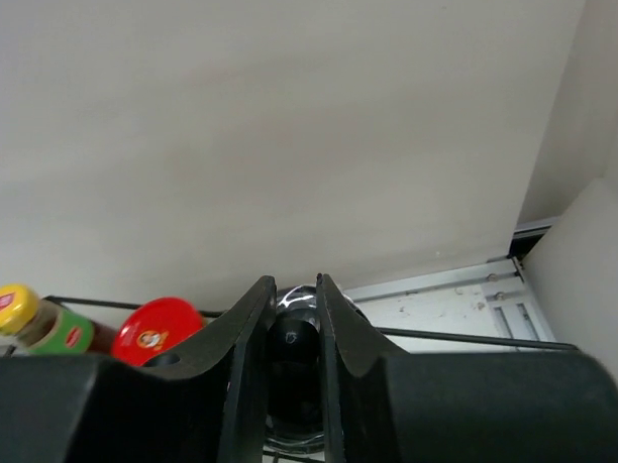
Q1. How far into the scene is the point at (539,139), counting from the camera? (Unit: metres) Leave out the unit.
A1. 0.407

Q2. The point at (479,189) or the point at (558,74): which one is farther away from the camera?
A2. point at (479,189)

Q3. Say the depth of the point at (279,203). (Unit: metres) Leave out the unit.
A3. 0.449

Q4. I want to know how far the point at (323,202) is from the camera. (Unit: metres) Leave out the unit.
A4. 0.454

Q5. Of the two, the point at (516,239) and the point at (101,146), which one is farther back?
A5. point at (516,239)

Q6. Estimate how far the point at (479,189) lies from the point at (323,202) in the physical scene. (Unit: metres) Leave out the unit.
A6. 0.181

